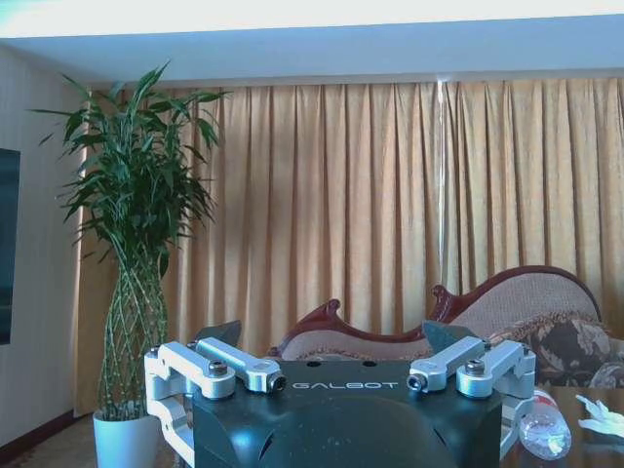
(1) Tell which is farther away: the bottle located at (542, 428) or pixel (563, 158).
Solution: Pixel (563, 158).
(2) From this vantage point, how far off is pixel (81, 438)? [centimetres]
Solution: 238.0 centimetres.
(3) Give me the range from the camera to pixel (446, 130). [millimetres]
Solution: 2628 millimetres.
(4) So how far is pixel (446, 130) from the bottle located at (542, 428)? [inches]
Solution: 94.8 inches.
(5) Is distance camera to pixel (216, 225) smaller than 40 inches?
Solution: No.
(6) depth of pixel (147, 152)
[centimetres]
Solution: 189.8 centimetres.
